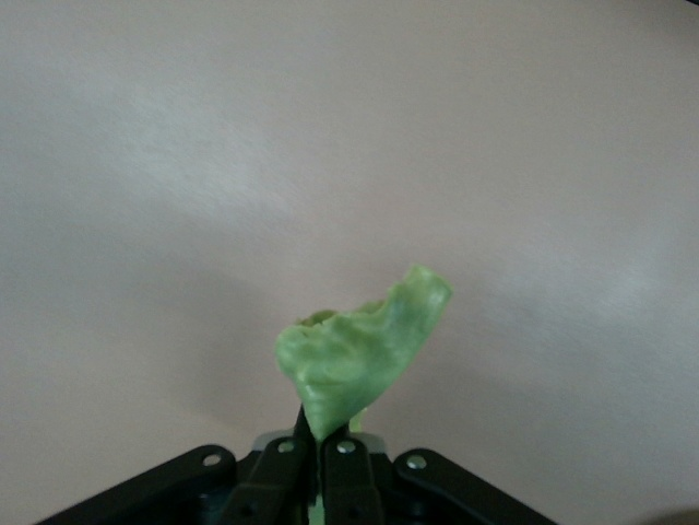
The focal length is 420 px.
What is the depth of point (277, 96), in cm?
26.8
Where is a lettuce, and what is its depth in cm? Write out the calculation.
Location: (341, 358)
Edges: (296, 388), (441, 312)
Size in the image = sqrt((441 - 296)^2 + (388 - 312)^2) = 164 px
Actual size: about 5.8 cm
Distance = focal length * actual size / size in the image = 420 * 5.8 / 164 = 14.9 cm
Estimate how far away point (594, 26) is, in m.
0.263
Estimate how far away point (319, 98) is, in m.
0.268
